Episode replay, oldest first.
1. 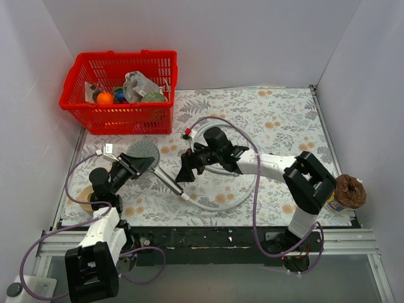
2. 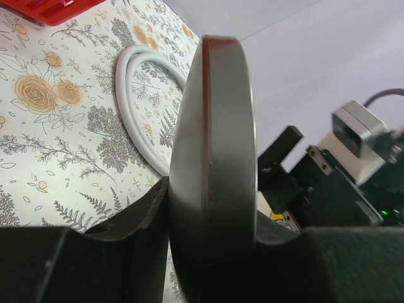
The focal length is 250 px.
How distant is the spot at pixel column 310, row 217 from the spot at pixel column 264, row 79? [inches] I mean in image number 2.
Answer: Roughly 28.8 inches in a straight line.
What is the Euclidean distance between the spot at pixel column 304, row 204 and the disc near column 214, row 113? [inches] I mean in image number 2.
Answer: About 10.1 inches apart.
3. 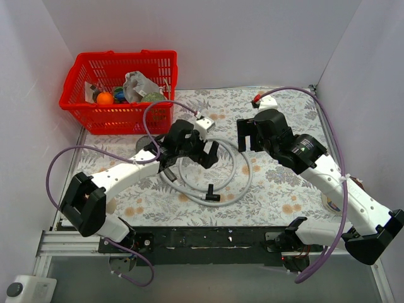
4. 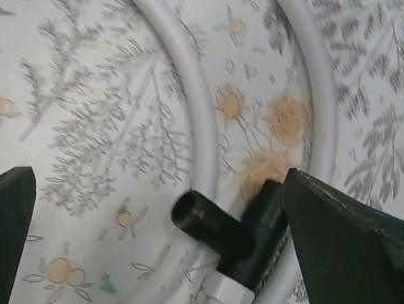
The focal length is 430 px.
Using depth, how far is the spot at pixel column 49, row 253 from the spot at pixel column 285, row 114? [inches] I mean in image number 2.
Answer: ~36.0 inches
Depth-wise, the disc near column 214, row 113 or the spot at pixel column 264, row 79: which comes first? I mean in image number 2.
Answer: That would be the disc near column 214, row 113.
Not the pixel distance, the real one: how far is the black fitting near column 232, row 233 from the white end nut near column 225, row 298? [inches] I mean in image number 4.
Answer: About 1.3 inches apart.
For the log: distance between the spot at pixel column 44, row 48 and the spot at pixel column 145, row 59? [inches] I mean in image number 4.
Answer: Looks like 2.2 inches.
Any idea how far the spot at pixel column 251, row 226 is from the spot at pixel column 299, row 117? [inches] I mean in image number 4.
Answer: It comes to 3.0 inches.
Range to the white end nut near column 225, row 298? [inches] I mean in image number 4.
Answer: The camera is 8.8 inches from the white end nut near column 225, row 298.
